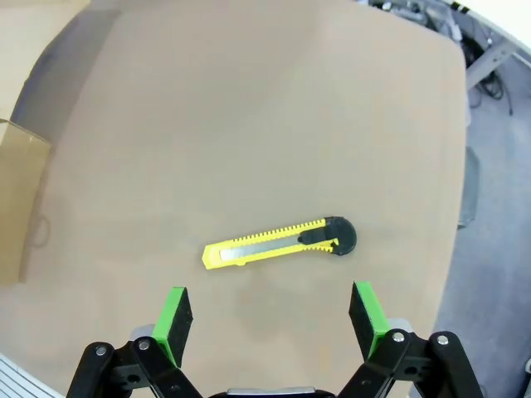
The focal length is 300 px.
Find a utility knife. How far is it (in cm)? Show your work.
Position in the image: (277, 243)
Endpoints: (203, 250), (356, 234)
Apparent size = sqrt((356 - 203)^2 + (250 - 234)^2) = 154 px
Physical size ≈ 14.6 cm
Depth = focal length * physical size / apparent size = 300 * 14.6 / 154 = 28.4 cm
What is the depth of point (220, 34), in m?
0.315
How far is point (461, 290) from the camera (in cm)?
113.6
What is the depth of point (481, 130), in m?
1.235
